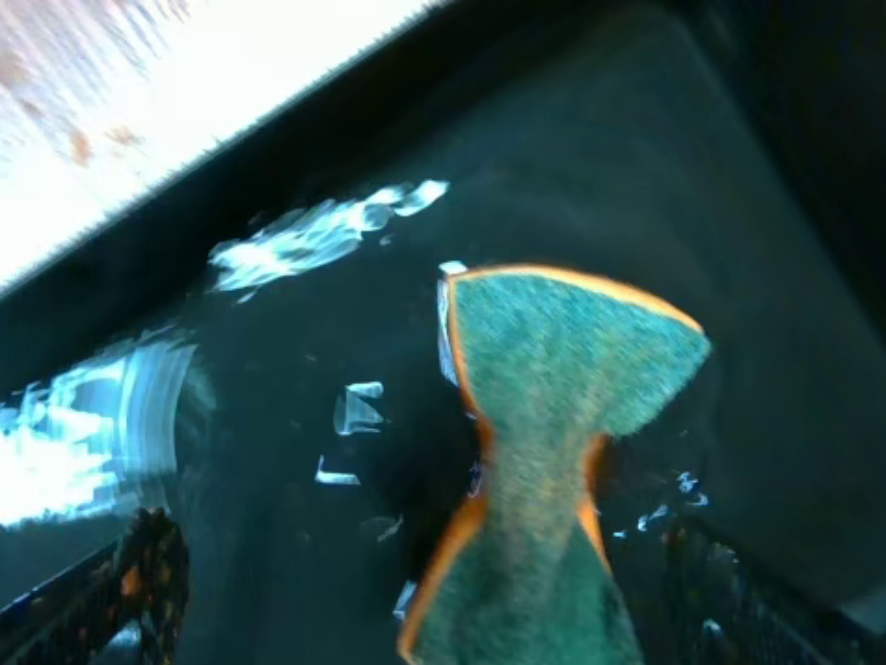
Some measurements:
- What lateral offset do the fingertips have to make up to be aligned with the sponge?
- 33 mm to the right
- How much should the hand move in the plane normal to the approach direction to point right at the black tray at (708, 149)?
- 75 mm to the right and 47 mm up
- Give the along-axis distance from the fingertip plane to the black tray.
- 92 mm
